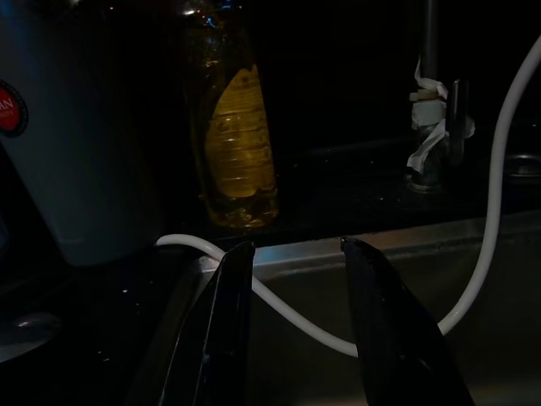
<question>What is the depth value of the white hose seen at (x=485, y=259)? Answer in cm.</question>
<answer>31.2 centimeters</answer>
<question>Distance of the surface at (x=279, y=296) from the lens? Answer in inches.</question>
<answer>13.2 inches</answer>
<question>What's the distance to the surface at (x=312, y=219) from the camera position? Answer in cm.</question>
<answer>36.3 centimeters</answer>
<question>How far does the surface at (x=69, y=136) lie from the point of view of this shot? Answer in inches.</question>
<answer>11.3 inches</answer>
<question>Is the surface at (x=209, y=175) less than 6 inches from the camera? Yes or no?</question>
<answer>no</answer>
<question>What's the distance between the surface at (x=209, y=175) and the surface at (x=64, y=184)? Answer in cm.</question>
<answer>13.3 centimeters</answer>
